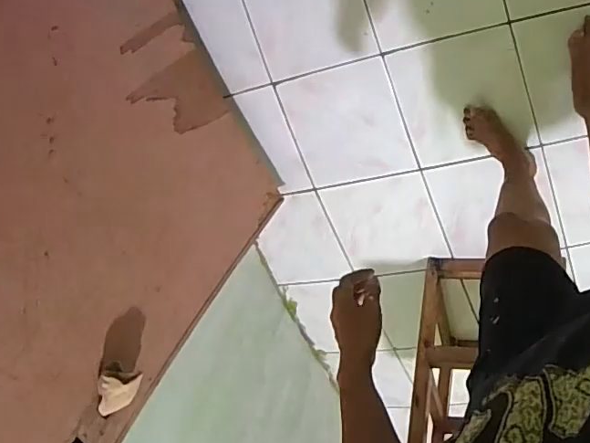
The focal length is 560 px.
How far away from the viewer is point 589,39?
0.98m

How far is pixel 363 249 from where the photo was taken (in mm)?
1533

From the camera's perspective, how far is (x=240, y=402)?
1482 millimetres

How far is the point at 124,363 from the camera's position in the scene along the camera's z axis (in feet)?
3.05

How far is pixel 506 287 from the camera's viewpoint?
2.261 ft

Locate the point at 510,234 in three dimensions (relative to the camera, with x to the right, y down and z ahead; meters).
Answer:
(0.319, 0.024, 0.800)

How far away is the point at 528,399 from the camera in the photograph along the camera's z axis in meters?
0.31

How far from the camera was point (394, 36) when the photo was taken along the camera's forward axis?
3.871 feet

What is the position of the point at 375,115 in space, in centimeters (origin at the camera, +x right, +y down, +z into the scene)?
(18.8, -24.8, 129.1)

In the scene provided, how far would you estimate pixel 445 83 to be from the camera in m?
1.19

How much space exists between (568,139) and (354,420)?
88.8 centimetres

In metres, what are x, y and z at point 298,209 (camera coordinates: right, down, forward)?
(0.010, -0.032, 1.550)

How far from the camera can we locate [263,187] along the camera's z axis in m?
1.45
